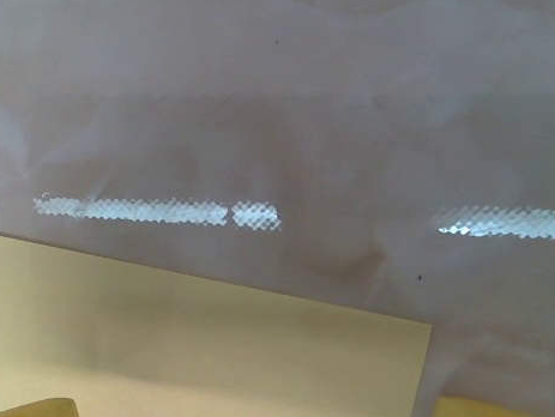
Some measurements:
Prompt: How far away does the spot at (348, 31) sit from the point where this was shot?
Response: 0.086 m.

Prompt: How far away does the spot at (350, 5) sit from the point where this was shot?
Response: Maybe 0.085 m.

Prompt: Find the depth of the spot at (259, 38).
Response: 0.088 m from the camera.

